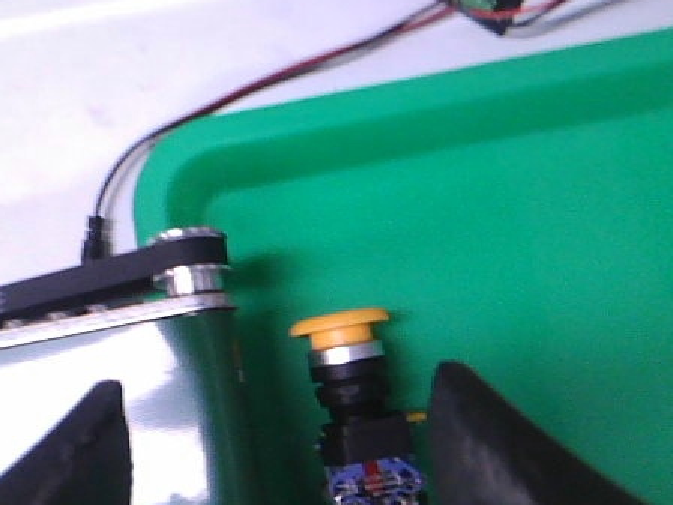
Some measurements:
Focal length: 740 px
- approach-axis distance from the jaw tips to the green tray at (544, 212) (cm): 18.8
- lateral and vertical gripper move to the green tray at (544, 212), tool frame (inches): 4.2 right and 1.2 down
